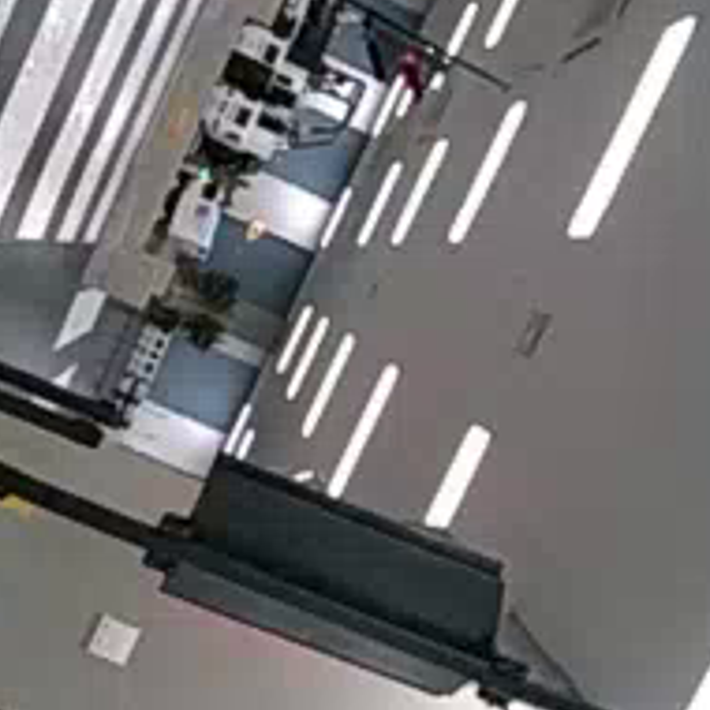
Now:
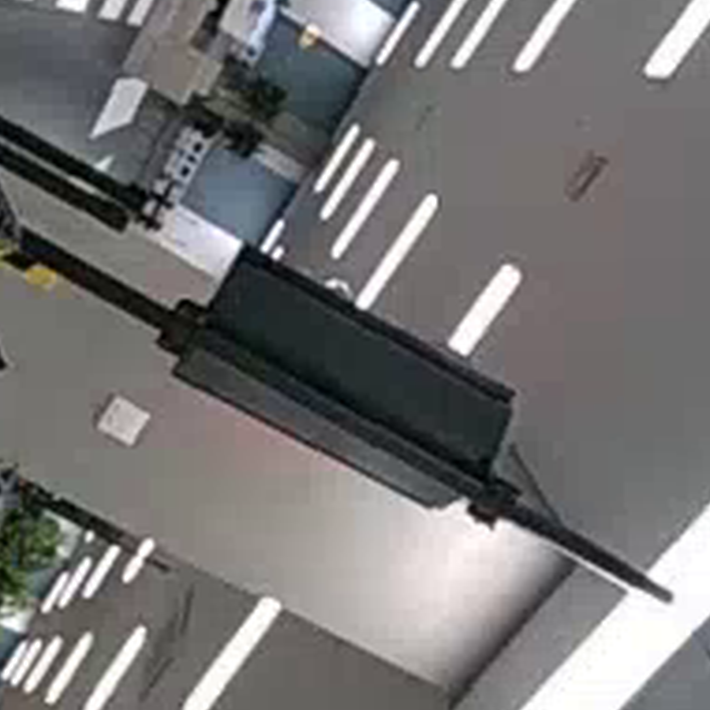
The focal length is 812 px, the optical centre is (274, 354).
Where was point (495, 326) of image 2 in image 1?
[471, 489]
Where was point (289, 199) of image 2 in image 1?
[253, 383]
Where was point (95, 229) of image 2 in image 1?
[66, 449]
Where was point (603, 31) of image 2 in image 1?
[524, 201]
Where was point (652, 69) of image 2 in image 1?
[573, 230]
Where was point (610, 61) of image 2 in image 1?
[536, 226]
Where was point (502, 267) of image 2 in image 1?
[470, 429]
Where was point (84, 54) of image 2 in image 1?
[45, 276]
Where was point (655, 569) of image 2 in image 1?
out of view
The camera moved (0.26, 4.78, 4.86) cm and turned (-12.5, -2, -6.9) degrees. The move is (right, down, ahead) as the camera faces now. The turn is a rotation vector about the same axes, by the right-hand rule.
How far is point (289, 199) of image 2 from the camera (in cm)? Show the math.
Same point in image 1: (253, 383)
Lens distortion: small
Without the rotation = (253, 383) rotated by (12.5, 2, 6.9) degrees = (289, 204)
Disparity in y = 204 - 199 = 5 px, too small to triangulate
Estimated depth ≈ 1140.8 cm
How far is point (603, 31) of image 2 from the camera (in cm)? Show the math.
Same point in image 1: (524, 201)
Lens distortion: small
Without the rotation = (524, 201) rotated by (12.5, 2, 6.9) degrees = (602, 40)
Disparity in y = 40 - 31 = 9 px, too small to triangulate
Estimated depth ≈ 488.2 cm
